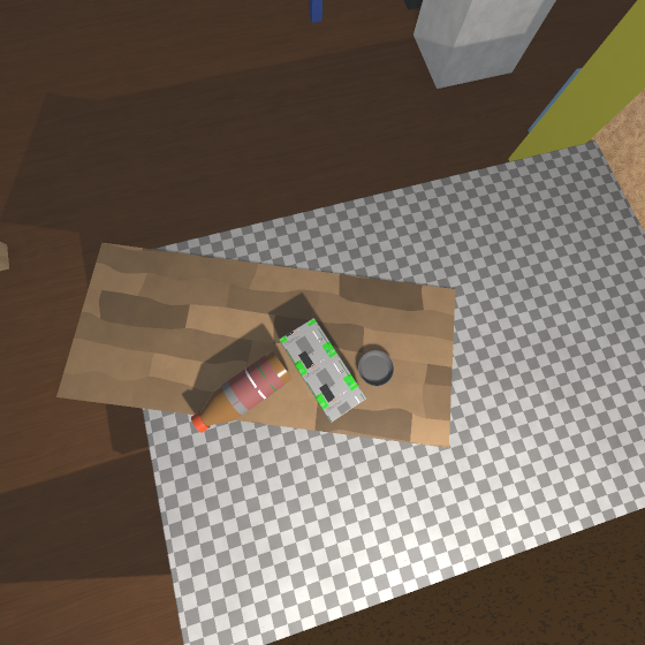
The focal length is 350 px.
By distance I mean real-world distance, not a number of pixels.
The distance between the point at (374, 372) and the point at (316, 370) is 10.8cm.
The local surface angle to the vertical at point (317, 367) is 90°.
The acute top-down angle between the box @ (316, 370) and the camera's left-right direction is 57°.
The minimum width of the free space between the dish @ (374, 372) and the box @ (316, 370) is 1.6cm.
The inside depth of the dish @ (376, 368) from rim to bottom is 0.9cm.
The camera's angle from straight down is 13°.
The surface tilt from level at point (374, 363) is 0°.
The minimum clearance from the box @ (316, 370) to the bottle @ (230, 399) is 1.5cm.
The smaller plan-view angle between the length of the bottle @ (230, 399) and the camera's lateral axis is 36°.
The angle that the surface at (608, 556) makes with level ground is 90°.
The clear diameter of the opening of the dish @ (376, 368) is 5.8cm.
